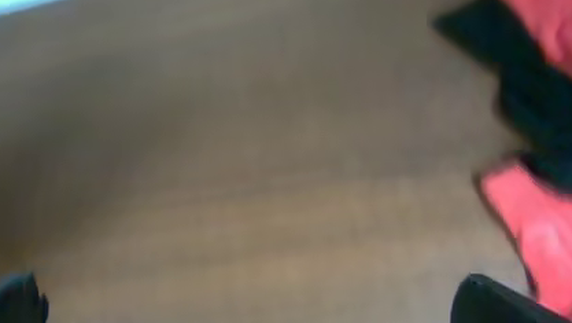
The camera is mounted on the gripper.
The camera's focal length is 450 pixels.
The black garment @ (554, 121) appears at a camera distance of 47.2 centimetres.
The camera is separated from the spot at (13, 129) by 58.4 centimetres.
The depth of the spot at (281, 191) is 49.7 centimetres.
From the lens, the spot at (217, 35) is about 60.3 centimetres away.
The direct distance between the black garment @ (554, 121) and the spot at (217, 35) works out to 41.2 centimetres.
